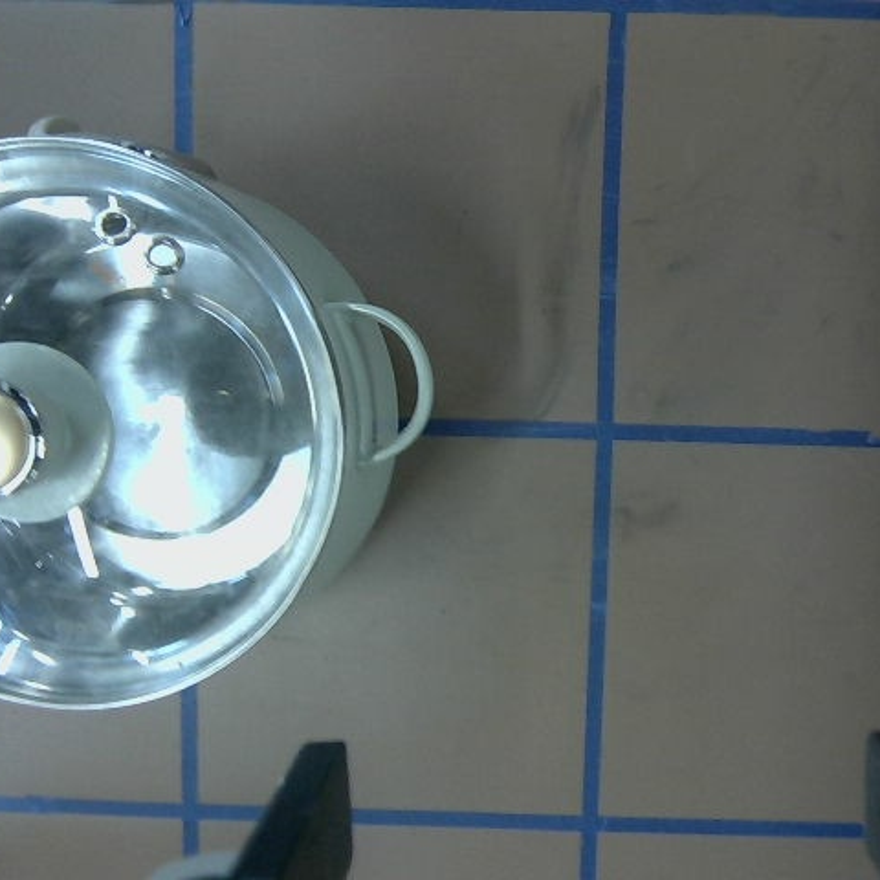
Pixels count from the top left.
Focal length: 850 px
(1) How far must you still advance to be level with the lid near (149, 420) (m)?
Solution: 0.263
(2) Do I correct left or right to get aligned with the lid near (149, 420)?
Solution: left
